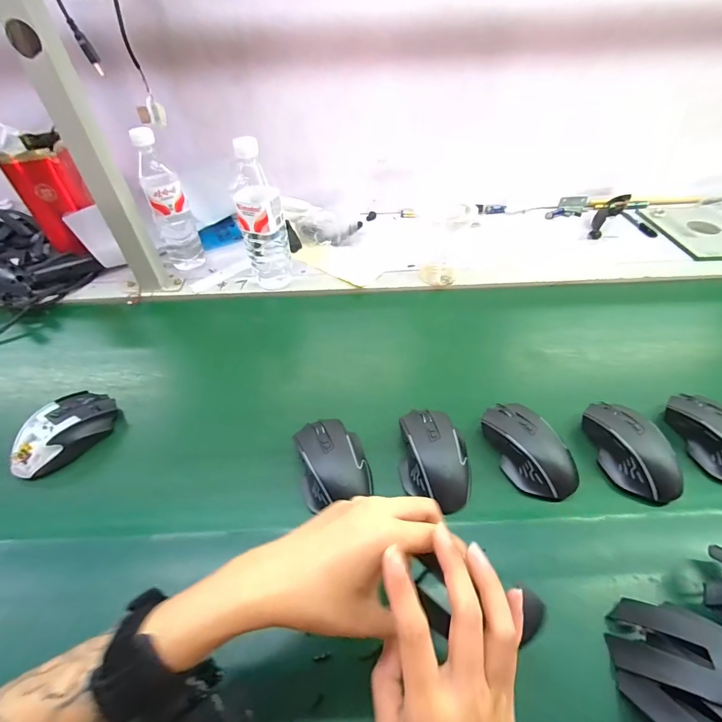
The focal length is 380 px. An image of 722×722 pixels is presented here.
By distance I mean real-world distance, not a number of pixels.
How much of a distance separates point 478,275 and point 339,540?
1.900 feet

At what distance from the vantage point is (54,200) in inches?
25.58

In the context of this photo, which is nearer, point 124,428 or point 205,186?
point 124,428

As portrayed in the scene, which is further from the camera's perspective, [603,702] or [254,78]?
[254,78]

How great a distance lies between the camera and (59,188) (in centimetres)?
64.7

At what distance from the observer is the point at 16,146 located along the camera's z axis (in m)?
0.60

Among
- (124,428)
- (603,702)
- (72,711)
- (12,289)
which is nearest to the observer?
(72,711)

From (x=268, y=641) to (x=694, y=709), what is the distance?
0.30m

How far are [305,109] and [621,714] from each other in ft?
2.99

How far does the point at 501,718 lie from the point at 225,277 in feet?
2.23

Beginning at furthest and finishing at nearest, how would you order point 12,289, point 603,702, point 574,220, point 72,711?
point 574,220, point 12,289, point 603,702, point 72,711

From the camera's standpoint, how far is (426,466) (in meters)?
0.39

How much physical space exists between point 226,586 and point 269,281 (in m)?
0.53

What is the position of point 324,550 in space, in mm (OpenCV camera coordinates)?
(-22, 112, 227)

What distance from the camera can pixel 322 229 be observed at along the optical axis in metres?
0.74

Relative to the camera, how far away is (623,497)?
400mm

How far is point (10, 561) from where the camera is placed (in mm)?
354

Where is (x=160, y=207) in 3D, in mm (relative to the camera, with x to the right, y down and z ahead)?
(-327, -250, 628)

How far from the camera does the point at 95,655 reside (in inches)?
8.36

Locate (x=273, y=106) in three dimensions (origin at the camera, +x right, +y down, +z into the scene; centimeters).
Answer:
(-16.3, -47.2, 71.2)

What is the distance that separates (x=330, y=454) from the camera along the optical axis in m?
0.40

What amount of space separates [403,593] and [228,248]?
29.24 inches

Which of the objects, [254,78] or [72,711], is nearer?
[72,711]
